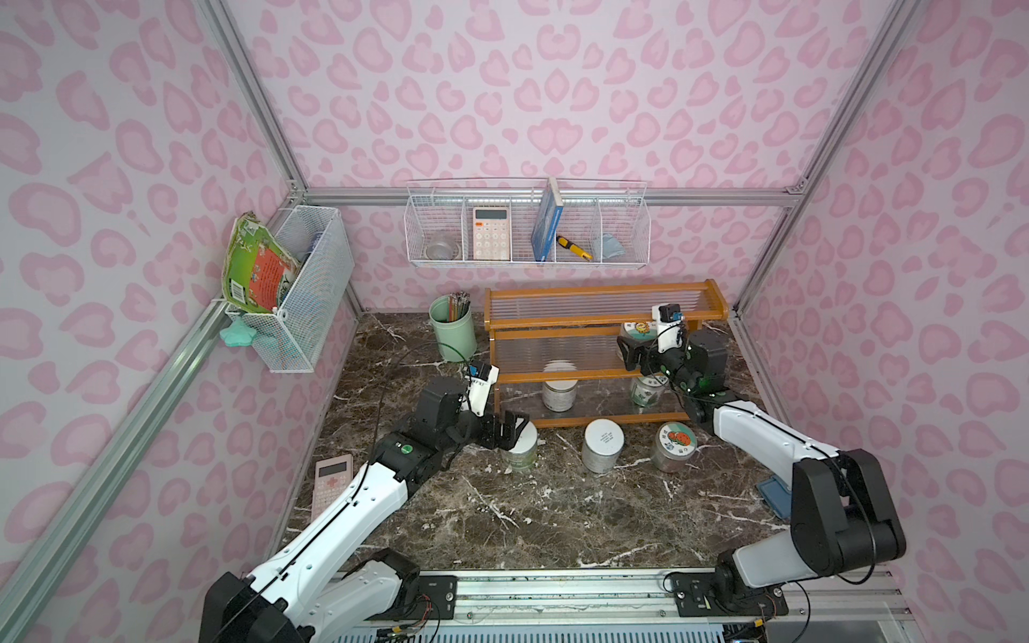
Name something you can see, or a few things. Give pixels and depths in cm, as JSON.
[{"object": "strawberry lid seed jar", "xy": [673, 438], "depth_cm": 86.4}, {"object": "tall white tin jar", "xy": [602, 446], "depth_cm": 84.5}, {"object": "blue book", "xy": [550, 212], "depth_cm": 87.2}, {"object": "pencils bundle", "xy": [459, 302], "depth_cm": 101.2}, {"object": "clear tape roll", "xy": [438, 251], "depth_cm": 97.9}, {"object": "mint green pencil cup", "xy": [456, 339], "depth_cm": 105.6}]
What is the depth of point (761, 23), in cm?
73.9
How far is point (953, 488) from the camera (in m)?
0.664
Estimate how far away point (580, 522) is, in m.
0.837
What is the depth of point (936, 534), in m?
0.686
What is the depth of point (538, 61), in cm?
78.7
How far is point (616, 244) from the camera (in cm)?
103.0
